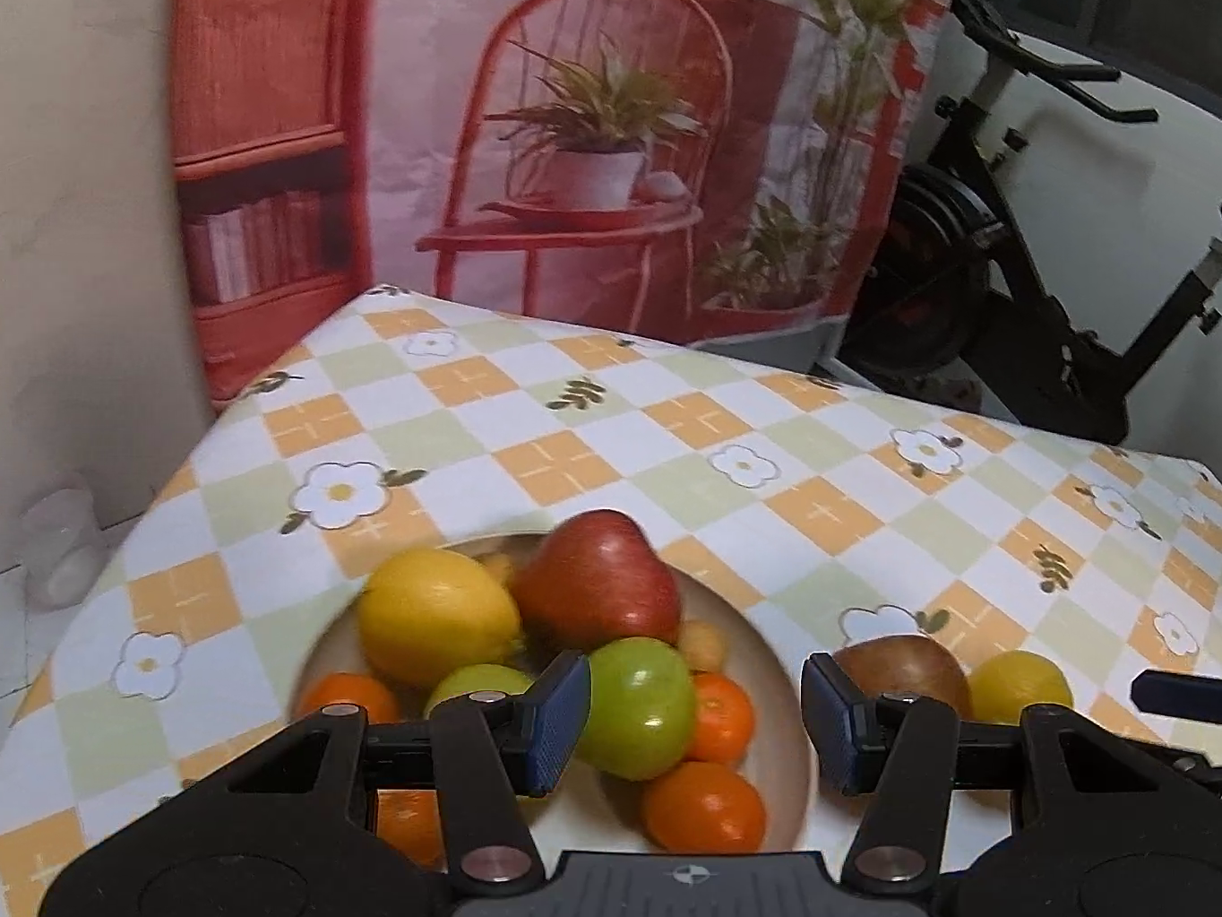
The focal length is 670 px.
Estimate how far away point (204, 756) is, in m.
0.195
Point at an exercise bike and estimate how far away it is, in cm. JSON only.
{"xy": [927, 308], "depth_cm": 135.4}
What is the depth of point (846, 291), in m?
1.329
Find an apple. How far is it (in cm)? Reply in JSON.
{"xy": [639, 730], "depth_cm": 20.0}
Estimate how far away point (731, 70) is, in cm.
80.9
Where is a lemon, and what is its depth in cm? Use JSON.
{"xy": [434, 612], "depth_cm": 21.5}
